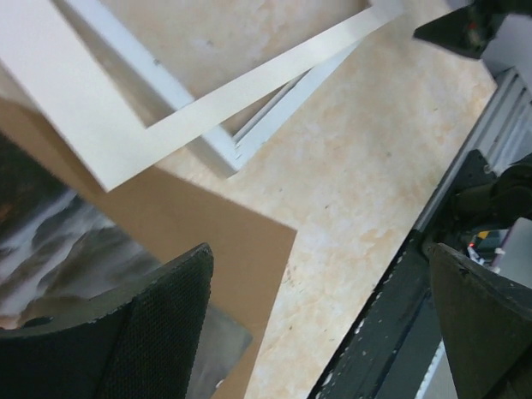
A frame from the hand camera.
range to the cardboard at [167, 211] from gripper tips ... 8.0 inches.
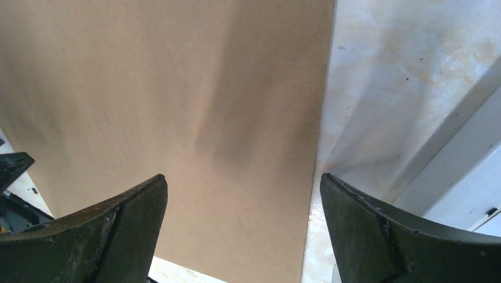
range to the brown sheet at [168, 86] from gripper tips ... 2.8 inches.
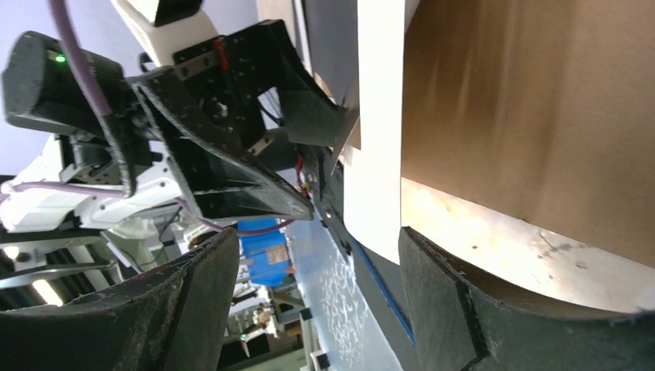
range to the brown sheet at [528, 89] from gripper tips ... 3.9 inches.
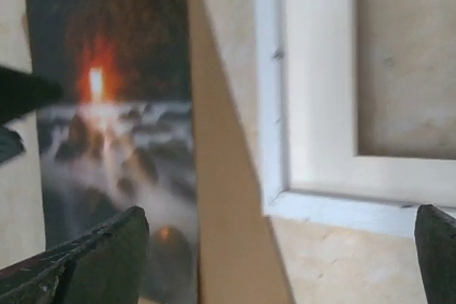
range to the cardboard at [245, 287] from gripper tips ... 9.5 inches.
